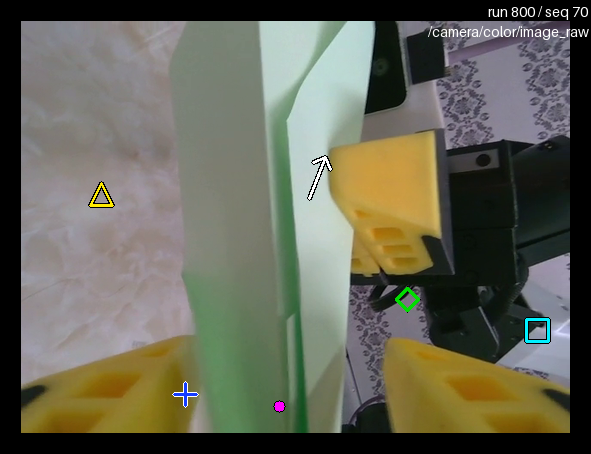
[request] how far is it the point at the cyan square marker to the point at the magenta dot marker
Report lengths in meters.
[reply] approx 0.241 m
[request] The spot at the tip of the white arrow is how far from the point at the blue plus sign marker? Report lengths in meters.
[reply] approx 0.068 m
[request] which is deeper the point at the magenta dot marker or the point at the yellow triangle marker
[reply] The point at the yellow triangle marker, it's more distant.
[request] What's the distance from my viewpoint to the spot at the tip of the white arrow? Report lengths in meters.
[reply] Somewhere near 0.084 m.
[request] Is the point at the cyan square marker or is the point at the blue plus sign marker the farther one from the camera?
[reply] The point at the cyan square marker.
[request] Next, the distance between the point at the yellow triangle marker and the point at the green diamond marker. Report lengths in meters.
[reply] 0.623 m or so.
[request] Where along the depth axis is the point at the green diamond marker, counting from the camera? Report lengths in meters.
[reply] That's 0.705 m.
